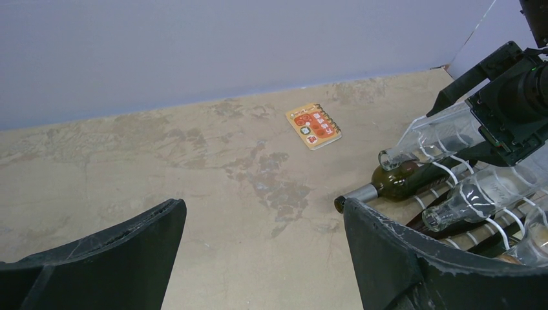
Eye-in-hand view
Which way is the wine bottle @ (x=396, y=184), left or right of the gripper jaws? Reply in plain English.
Right.

